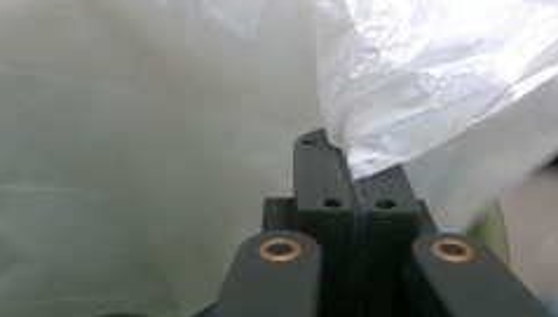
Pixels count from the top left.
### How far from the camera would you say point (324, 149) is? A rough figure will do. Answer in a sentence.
Point (324, 149) sits about 11 centimeters away.

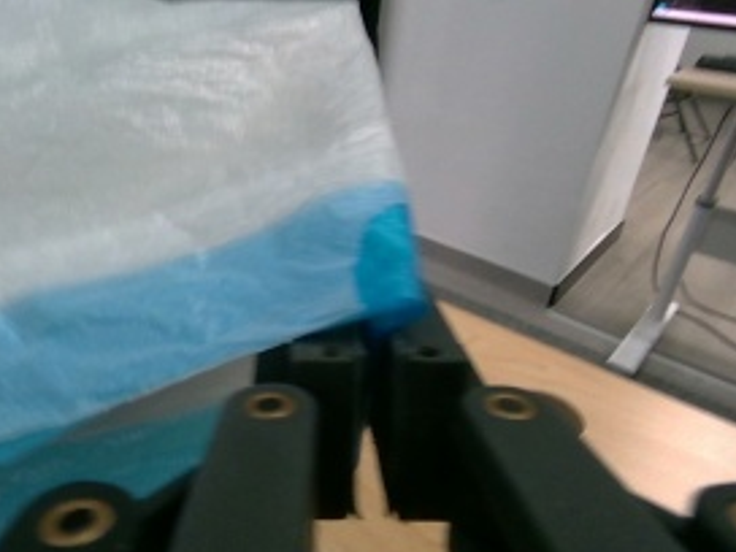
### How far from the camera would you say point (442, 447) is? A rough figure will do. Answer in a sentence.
Point (442, 447) sits about 8 centimeters away.

